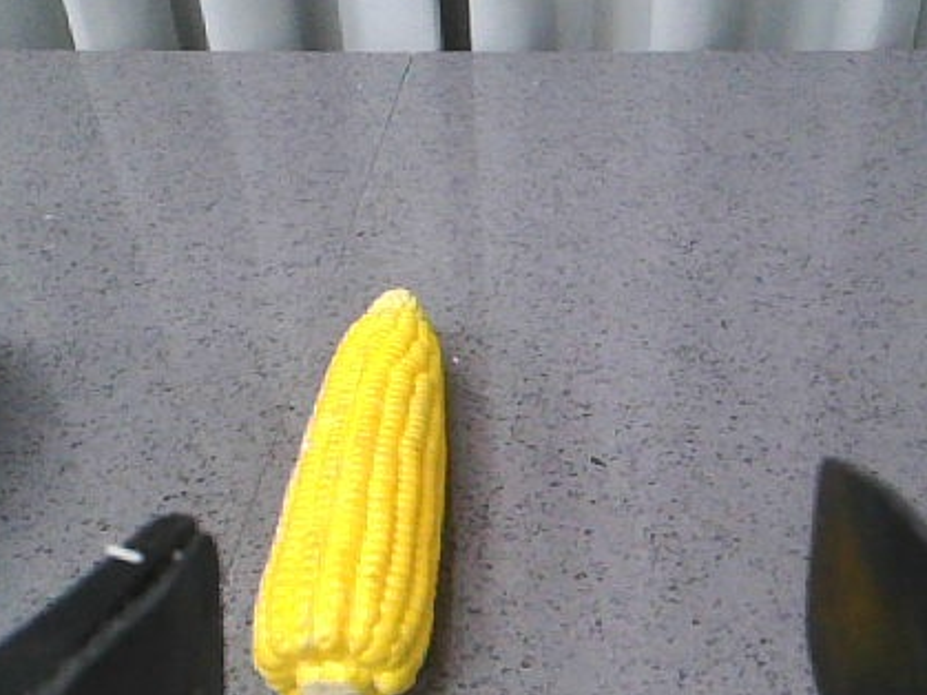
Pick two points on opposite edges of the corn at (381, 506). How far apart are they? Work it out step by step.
Actual span ≈ 4.8 cm
Endpoints: (288, 487), (440, 518)
Span in the image = √((440 − 288)² + (518 − 487)²) = 155 px
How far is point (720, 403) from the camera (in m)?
0.42
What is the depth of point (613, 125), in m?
0.60
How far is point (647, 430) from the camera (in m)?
0.41
